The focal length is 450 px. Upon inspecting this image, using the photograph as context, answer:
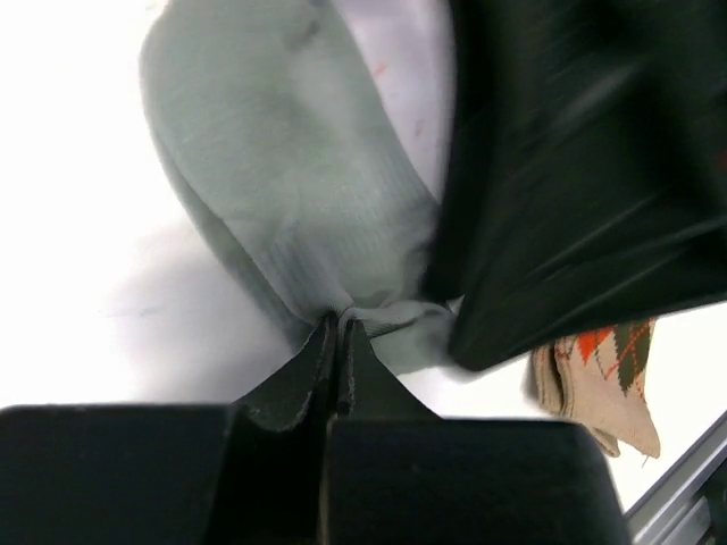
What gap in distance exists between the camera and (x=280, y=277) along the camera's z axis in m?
0.148

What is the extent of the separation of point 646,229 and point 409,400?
68 millimetres

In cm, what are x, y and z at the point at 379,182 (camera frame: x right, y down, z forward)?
(0.7, -3.5, 16.7)

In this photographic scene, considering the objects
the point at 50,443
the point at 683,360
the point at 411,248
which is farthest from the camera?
the point at 683,360

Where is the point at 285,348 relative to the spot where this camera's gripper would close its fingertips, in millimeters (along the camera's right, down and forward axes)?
(-20, 7, 0)

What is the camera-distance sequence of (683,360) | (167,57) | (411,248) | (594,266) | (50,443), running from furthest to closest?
(683,360), (411,248), (167,57), (594,266), (50,443)

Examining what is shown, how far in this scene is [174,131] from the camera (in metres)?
0.134

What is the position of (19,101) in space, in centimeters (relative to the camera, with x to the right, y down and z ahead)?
(-9.0, -4.6, 11.5)

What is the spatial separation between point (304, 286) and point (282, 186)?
0.035 m

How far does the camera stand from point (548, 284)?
113 millimetres

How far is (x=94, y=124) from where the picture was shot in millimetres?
124

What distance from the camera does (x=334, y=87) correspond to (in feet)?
0.520

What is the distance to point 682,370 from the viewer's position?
10.77 inches

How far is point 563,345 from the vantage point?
0.197 m

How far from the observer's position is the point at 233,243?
0.142 m

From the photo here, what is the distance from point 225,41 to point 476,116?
0.084m

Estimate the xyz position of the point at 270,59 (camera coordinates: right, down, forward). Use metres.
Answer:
(-0.030, -0.072, 0.148)

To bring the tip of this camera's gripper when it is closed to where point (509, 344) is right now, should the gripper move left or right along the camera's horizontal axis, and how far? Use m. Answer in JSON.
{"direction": "right", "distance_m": 0.048}

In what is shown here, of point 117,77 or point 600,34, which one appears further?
point 117,77

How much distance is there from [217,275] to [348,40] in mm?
97

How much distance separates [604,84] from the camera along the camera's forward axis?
7.7cm

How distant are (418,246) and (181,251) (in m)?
0.086

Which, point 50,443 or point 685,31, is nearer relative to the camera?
point 50,443

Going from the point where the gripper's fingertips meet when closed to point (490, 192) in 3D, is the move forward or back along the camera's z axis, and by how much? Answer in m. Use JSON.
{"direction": "back", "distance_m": 0.046}

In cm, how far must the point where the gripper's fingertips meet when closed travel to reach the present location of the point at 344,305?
1.1

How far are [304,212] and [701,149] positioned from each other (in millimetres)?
109

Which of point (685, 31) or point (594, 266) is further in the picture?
point (594, 266)
